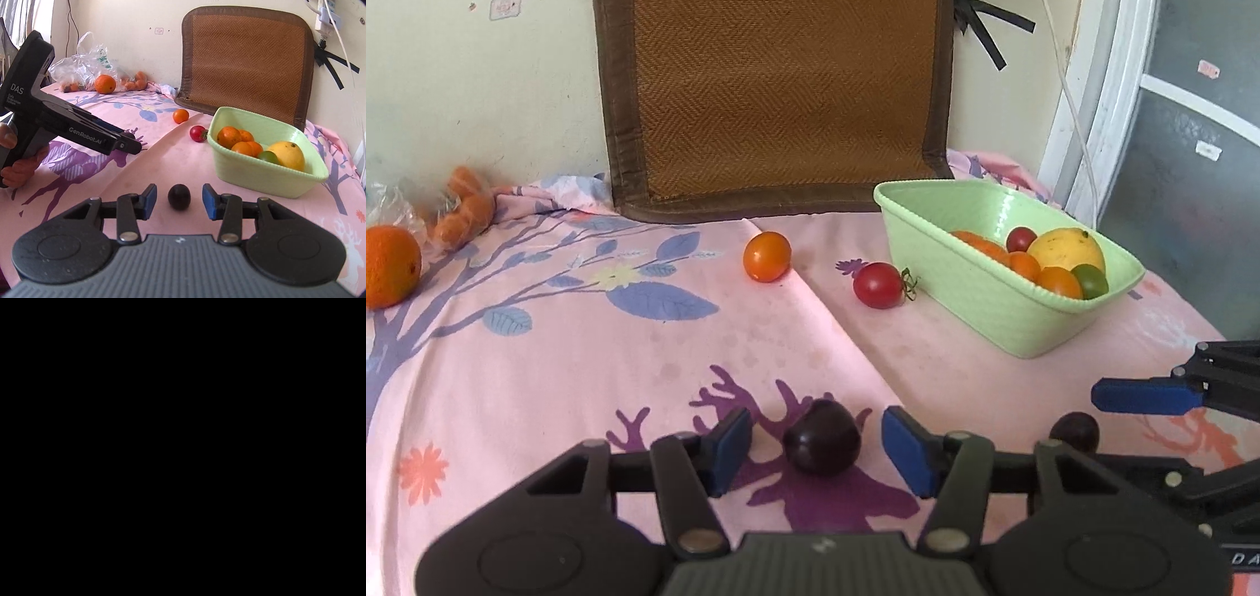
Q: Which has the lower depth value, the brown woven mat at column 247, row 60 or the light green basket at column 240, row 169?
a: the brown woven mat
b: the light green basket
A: b
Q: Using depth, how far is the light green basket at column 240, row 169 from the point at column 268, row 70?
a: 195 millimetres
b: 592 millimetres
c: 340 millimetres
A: c
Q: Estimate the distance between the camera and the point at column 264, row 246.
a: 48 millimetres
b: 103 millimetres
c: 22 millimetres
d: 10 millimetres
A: a
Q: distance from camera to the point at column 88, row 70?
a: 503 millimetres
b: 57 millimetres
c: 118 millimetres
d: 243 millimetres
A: a
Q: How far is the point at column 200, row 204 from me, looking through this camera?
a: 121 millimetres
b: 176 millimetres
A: b
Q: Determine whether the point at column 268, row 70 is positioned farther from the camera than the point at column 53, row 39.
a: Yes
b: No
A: b
